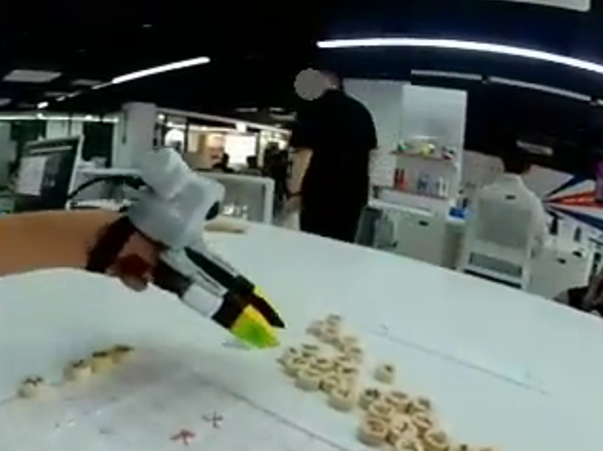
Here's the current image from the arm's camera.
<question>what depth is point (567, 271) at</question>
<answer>2490 millimetres</answer>
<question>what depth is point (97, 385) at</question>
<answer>321 millimetres</answer>
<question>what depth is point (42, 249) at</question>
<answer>320 millimetres</answer>
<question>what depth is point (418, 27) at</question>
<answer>3576 millimetres</answer>
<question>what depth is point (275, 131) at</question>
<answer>5313 millimetres</answer>
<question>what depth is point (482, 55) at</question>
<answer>4174 millimetres</answer>
